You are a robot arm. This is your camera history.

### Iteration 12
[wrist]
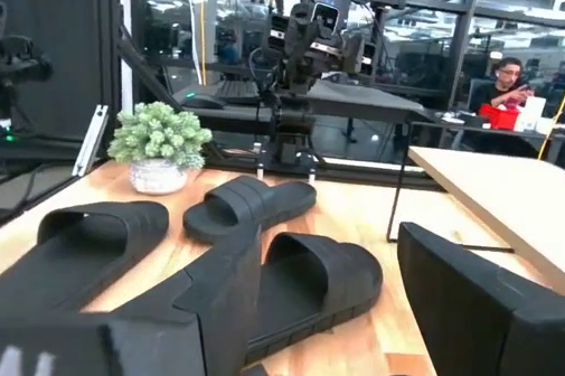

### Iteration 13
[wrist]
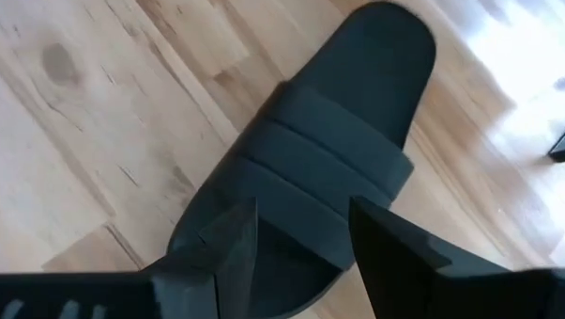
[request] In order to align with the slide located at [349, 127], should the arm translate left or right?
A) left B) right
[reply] B)
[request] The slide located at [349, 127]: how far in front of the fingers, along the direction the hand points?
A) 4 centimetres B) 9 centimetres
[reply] B)
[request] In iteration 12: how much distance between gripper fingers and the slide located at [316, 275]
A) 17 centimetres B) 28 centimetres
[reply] B)
